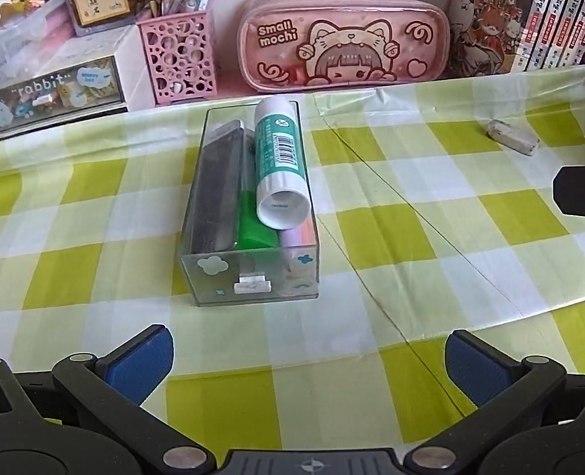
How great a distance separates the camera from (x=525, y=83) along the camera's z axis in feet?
1.118

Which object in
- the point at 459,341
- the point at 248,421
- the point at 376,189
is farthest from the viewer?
the point at 376,189

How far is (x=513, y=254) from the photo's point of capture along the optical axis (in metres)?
0.253

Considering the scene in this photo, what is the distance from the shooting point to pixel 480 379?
0.106 metres

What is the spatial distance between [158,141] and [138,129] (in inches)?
0.94

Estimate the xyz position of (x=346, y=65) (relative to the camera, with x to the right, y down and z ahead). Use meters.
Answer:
(0.054, -0.176, 0.404)

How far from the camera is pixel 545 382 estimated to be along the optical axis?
0.251 feet

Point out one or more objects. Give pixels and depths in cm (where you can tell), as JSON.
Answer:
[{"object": "white eraser", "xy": [512, 136], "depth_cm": 33.9}, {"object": "pink pen holder", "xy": [178, 62], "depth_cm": 40.4}, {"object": "green-and-white glue stick", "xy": [278, 163], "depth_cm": 23.3}, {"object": "pink pencil case", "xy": [344, 42], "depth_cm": 38.5}, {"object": "clear plastic box", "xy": [251, 276]}]

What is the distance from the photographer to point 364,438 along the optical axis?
0.592ft

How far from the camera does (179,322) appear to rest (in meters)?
0.235

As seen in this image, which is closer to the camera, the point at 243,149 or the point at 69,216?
the point at 243,149

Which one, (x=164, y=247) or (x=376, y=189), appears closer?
(x=164, y=247)

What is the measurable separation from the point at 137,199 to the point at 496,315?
27.0 cm

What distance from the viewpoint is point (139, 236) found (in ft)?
0.942

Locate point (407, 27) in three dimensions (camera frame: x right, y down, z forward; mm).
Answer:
(116, -216, 383)

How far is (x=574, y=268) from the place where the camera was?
0.783 ft

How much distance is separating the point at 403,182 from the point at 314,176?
0.068 m
